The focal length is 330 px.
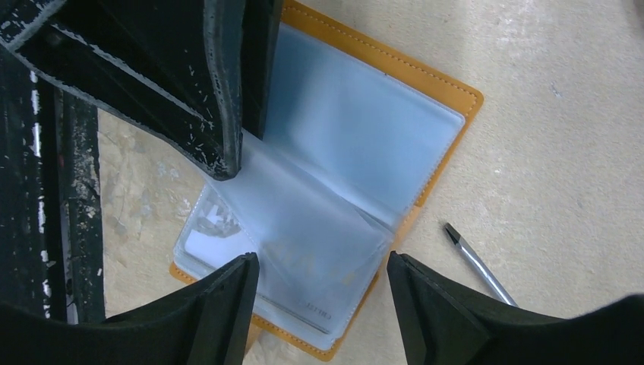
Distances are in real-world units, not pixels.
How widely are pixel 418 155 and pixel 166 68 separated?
0.349 feet

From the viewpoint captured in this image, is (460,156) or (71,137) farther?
(71,137)

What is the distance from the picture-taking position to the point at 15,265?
20.1 cm

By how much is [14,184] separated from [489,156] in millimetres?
267

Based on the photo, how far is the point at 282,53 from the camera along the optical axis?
0.499 ft

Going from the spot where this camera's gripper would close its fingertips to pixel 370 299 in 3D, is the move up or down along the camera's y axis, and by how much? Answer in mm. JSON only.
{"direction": "down", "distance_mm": 34}

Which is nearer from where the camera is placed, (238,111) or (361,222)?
(238,111)

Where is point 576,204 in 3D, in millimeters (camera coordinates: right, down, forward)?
(119, 8, 157)

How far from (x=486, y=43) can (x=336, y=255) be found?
0.122 metres

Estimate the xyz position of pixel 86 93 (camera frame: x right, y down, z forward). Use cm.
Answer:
(-7.5, -2.9, 10.2)

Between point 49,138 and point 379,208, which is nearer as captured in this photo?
point 379,208

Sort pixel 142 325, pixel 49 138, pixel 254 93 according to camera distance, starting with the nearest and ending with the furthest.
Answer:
1. pixel 142 325
2. pixel 254 93
3. pixel 49 138

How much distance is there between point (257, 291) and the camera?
0.168m

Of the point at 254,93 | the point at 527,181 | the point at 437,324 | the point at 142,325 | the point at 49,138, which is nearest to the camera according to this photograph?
the point at 142,325

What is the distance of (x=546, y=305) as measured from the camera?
0.540 ft

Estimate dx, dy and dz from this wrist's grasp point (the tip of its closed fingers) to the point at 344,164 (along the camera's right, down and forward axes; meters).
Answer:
(0.010, -0.037, 0.008)

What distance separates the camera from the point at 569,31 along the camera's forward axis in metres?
0.148

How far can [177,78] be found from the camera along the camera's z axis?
10.3 cm

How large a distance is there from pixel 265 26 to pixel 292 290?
118 millimetres

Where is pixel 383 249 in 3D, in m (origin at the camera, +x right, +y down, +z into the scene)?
(0.027, 0.030, 0.160)

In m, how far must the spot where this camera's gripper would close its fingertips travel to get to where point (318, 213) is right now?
0.016

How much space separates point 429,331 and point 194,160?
106mm

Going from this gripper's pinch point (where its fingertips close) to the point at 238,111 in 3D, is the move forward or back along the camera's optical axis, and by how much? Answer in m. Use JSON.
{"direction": "back", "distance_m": 0.035}

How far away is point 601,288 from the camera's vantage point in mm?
160

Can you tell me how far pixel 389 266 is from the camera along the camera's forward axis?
16.1 cm

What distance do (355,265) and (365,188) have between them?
0.122ft

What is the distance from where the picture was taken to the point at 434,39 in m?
0.156
